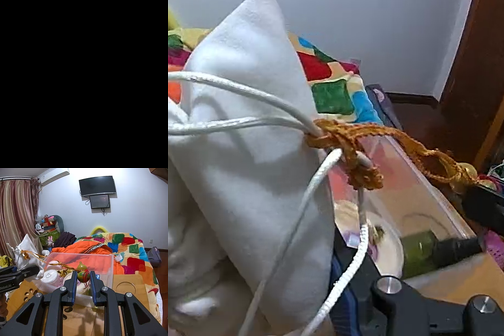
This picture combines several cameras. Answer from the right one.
Estimate depth: the dark bottle seen at (x=440, y=249). Measure in cm. Just the number.
22.9
If I'm looking through this camera, how far away is the surface at (x=382, y=252), in cm? Just the number.
21.8
Give me the range from the camera to the surface at (x=240, y=136). Measure in cm. Just the number.
7.2
What's the distance to the white drawstring pouch seen at (x=232, y=175) from the camera position, in cm? Just the number.
7.1
Find the distance between the surface at (x=217, y=323) and the camera. Measure in cm. Just the number.
8.1
How far is the surface at (x=224, y=135) from me, looking through this camera, in cm? Just the number.
7.0
